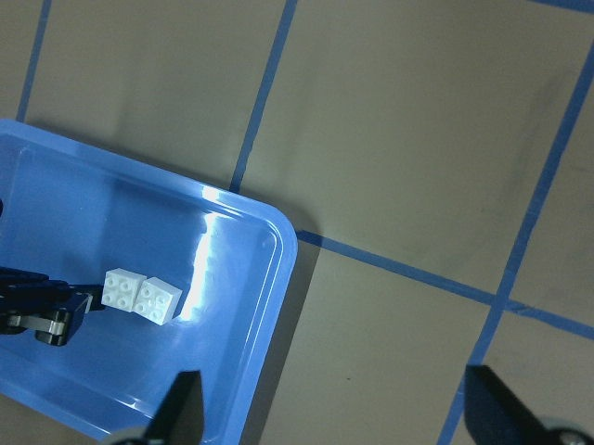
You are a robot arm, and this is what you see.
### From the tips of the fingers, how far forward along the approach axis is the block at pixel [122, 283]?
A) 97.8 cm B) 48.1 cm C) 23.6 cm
C)

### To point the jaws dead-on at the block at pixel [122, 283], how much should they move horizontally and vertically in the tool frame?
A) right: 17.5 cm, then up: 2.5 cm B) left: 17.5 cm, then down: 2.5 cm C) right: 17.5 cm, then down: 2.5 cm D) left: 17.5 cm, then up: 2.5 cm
B)

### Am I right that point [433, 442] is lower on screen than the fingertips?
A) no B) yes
B)

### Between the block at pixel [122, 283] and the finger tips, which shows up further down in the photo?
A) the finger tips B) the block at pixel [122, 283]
A)

